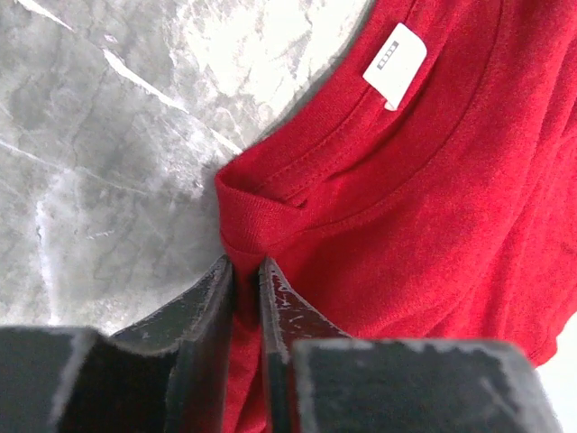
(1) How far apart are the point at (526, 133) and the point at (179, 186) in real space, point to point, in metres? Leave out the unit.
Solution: 0.136
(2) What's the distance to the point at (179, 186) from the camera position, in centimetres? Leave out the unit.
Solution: 13.3
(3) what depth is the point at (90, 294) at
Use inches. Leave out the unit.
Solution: 5.1
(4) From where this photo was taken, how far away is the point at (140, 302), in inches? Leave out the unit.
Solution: 5.5
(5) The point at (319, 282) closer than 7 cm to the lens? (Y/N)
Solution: N
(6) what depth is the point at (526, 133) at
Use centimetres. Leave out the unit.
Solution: 16.0
